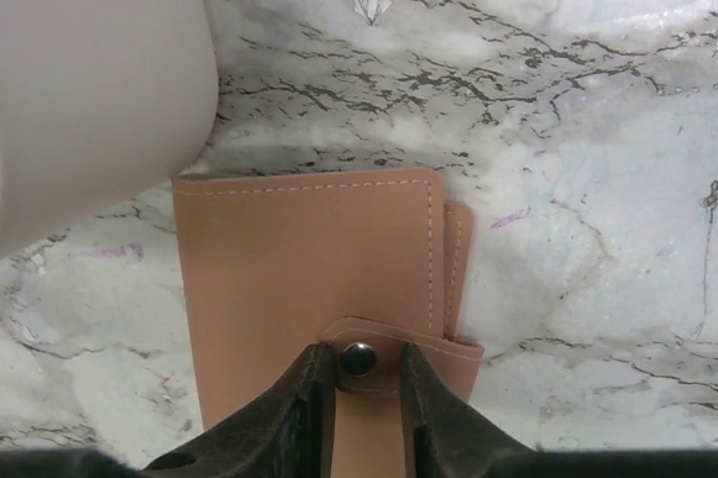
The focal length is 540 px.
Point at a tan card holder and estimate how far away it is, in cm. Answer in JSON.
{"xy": [323, 255], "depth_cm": 14.3}
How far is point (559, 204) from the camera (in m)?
0.141
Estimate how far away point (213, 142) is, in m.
0.148
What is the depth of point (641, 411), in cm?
16.1
